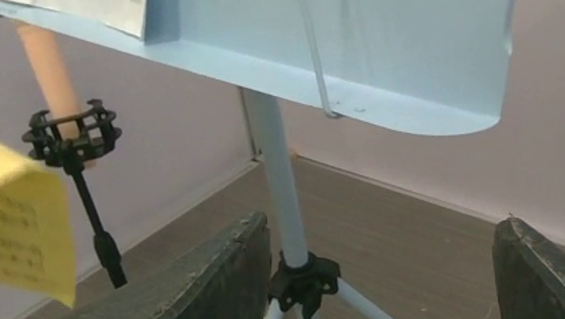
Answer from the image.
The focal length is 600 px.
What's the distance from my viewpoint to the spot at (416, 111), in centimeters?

Somewhere near 25.1 centimeters.

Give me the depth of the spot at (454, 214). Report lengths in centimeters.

It's about 91.1 centimeters away.

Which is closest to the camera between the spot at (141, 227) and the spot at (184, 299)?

Pretty sure it's the spot at (184, 299).

